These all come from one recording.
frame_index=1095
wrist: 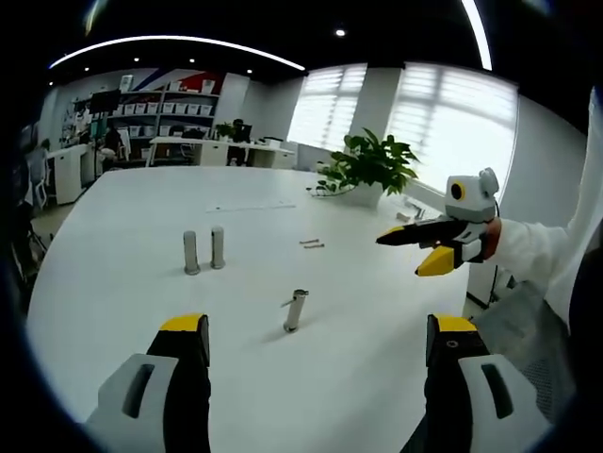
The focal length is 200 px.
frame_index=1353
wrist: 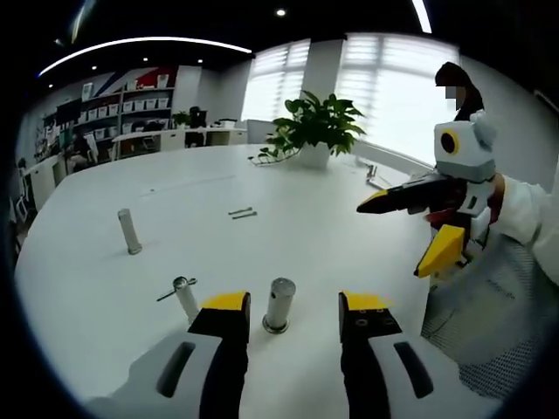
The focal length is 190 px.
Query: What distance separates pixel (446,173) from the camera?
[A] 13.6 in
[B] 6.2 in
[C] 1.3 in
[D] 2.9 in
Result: B
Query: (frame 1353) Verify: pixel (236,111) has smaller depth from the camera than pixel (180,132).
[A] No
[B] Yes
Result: A
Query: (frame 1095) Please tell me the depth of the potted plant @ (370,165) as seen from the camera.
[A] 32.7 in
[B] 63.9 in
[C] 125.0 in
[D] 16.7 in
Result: A
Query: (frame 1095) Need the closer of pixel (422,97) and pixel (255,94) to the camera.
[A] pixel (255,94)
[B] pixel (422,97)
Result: B
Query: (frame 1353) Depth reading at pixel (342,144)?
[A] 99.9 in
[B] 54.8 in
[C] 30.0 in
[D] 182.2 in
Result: C
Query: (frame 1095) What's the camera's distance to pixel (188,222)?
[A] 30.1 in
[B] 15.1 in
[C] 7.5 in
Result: B
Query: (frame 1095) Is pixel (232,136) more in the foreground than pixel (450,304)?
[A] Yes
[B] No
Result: B
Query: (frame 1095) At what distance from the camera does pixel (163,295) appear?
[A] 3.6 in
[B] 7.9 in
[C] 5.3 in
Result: B
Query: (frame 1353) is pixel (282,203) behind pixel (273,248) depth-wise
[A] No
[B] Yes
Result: B
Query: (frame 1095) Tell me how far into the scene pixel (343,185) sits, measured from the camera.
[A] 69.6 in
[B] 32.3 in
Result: B
